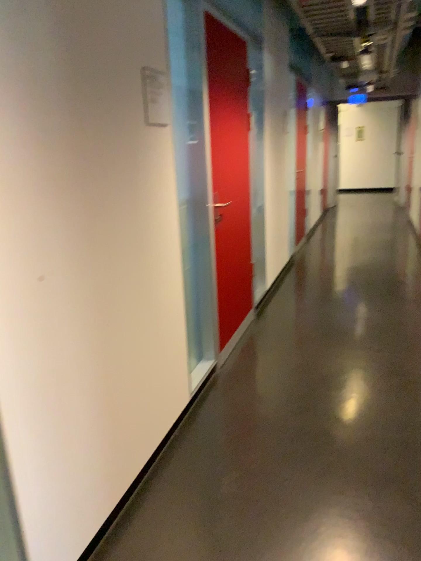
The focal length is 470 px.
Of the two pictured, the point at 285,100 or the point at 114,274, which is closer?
the point at 114,274

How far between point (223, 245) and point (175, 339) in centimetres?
91

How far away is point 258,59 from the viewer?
338 centimetres

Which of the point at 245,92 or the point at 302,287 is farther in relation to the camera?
the point at 302,287

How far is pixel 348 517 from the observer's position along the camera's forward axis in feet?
5.81

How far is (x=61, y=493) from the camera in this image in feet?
4.75

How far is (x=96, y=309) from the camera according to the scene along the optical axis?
1589 mm

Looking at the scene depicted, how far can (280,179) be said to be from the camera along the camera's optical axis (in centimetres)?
448

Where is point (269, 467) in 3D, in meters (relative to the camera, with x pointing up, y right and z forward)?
(-0.86, 0.27, 2.07)

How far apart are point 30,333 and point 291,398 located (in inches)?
67.8

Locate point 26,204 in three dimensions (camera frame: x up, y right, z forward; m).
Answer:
(0.19, -0.48, 1.24)

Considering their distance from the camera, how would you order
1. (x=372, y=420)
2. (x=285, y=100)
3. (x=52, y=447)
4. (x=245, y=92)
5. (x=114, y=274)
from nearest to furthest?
(x=52, y=447) < (x=114, y=274) < (x=372, y=420) < (x=245, y=92) < (x=285, y=100)

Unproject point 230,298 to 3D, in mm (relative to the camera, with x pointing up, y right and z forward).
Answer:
(-161, 141, 3174)

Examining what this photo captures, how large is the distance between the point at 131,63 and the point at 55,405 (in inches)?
48.4

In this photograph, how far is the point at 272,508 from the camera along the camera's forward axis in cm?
184

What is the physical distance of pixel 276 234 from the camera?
14.6 feet

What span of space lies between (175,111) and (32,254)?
1.16 metres

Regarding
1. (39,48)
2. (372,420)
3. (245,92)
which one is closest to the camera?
(39,48)

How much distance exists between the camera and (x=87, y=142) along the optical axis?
1.49 m

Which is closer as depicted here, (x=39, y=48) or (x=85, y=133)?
(x=39, y=48)

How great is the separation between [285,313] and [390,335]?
0.90 m

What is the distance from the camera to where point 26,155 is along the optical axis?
1.23 meters

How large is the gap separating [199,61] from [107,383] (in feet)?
5.69
